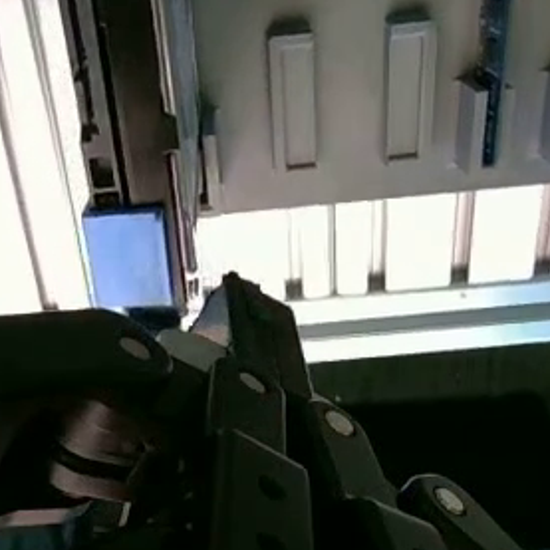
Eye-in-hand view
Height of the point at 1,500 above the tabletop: 0.261 m
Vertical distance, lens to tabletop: 0.342 m
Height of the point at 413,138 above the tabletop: 0.015 m
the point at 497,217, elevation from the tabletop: 0.000 m
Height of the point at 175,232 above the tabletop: 0.155 m
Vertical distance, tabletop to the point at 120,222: 0.157 m
